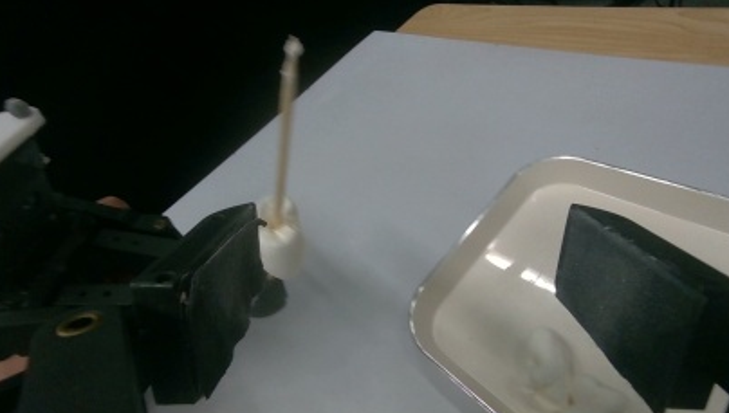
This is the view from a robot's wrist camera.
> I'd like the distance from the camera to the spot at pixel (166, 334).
6.4 centimetres.
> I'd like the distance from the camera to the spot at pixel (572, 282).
9.2 centimetres.
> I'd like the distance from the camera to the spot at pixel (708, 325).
6.0 centimetres.
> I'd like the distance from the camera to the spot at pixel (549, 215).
24.0 centimetres.
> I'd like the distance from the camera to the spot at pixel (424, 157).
32.6 centimetres.
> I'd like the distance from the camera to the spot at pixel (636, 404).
16.5 centimetres.
